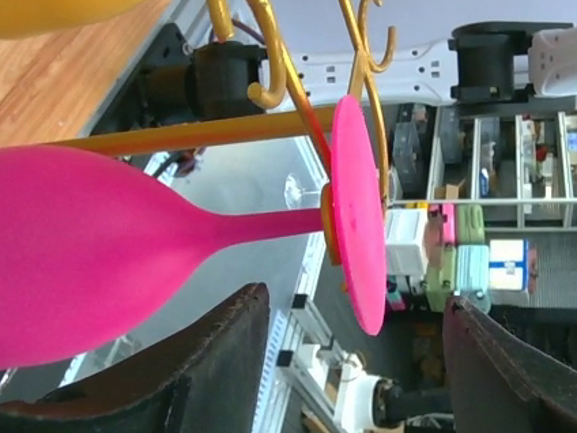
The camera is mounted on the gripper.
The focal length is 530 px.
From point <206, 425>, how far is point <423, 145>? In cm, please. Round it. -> 421 centimetres
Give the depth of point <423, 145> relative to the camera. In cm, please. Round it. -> 412 centimetres
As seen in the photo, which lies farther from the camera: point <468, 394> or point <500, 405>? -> point <468, 394>
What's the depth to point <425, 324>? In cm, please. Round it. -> 416 centimetres
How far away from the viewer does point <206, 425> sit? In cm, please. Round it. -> 9 centimetres
